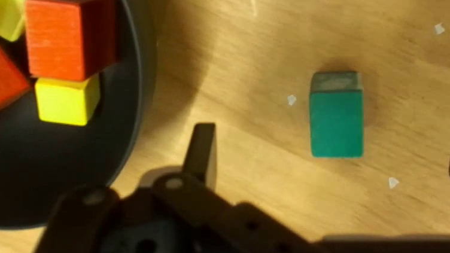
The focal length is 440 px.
the small green block aperture needed - 0.024 metres
the small green block longest dimension - 0.044 metres
measured depth of the small green block - 0.200 metres
